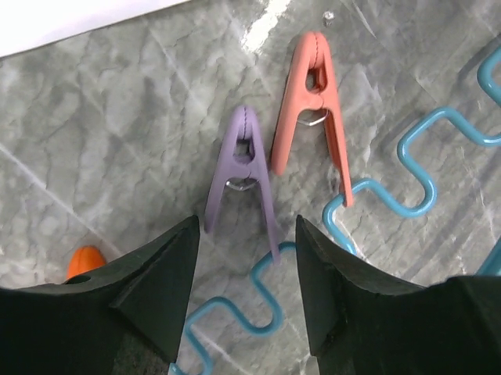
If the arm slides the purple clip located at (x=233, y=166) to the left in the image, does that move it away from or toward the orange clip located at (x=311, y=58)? Away from.
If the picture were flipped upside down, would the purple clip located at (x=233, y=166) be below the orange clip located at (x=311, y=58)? No.
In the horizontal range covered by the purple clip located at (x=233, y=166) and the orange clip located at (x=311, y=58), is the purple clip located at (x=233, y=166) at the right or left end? Left.
